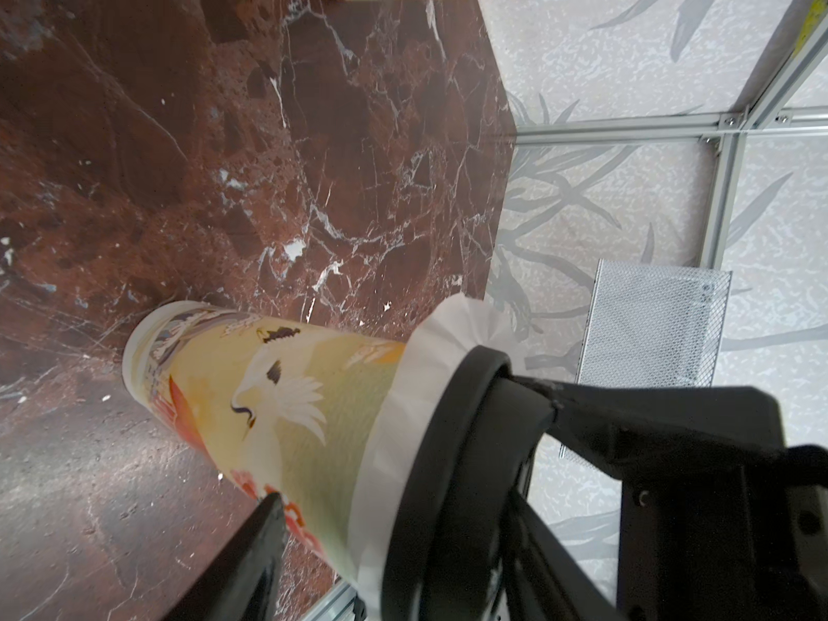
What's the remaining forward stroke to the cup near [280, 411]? 0.8 in
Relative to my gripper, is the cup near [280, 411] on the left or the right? left
